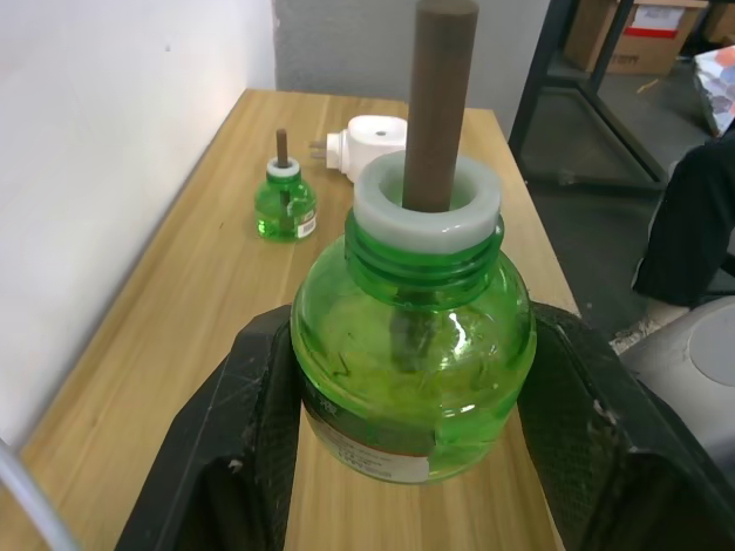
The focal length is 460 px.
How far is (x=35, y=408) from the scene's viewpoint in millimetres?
222

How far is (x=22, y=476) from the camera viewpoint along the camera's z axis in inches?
6.39

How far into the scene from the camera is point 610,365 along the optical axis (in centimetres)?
6.7

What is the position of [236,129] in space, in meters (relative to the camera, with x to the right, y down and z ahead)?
(-0.127, -0.141, 0.446)

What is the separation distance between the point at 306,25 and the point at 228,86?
21.9 centimetres

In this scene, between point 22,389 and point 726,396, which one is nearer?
point 22,389

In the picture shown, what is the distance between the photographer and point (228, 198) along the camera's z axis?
1.188 ft

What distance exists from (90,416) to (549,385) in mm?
228

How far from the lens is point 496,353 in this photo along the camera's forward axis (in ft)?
0.235

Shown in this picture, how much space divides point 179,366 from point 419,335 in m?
0.214

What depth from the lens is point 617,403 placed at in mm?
61

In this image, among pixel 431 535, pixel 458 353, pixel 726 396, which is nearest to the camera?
pixel 458 353

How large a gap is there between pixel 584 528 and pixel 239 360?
2.18 inches

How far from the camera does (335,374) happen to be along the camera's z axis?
0.234 ft

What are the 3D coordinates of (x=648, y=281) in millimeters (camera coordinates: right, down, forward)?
(571, 13, 933)

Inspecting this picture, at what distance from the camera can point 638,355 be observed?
1.071 ft

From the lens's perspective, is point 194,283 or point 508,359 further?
point 194,283

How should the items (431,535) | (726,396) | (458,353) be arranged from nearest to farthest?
1. (458,353)
2. (431,535)
3. (726,396)

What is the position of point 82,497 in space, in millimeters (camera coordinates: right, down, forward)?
(-123, 96, 198)

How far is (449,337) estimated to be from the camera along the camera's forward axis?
6.9 cm

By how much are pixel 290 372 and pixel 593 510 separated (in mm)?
49

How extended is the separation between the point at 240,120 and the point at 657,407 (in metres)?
0.467
